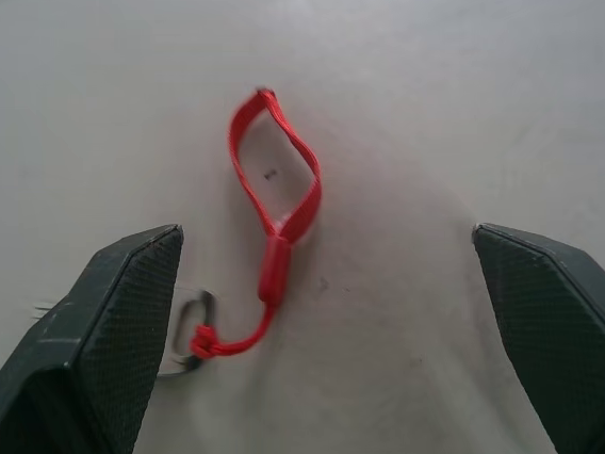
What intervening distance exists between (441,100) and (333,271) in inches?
2.54

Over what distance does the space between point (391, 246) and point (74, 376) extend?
7.8cm

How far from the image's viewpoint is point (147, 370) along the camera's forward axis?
7.8cm

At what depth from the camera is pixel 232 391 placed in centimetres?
10.0

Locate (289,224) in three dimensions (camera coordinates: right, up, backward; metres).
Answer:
(-0.003, 0.001, -0.109)

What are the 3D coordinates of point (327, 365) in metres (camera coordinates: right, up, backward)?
(0.006, -0.033, -0.102)

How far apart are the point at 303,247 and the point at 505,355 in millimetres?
54

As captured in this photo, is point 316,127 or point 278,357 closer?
point 278,357

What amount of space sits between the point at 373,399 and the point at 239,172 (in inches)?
2.70

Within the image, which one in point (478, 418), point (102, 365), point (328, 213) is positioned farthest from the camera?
point (328, 213)

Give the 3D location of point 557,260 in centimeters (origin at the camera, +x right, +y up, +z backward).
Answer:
(4.4, -0.6, -7.4)

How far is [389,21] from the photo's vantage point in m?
0.15

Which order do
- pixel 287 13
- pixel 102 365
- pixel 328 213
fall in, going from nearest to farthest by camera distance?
pixel 102 365 < pixel 328 213 < pixel 287 13

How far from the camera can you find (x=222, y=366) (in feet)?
0.34

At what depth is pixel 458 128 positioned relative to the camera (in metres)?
0.12

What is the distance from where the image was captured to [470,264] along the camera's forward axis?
0.11 meters

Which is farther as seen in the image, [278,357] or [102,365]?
[278,357]

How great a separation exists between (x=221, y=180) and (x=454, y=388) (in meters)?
0.08

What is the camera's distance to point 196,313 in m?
0.11

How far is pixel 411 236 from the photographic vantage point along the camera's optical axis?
0.11 m

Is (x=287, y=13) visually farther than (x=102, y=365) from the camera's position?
Yes

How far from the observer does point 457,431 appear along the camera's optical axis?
0.09 meters

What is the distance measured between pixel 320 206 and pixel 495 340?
0.05 metres
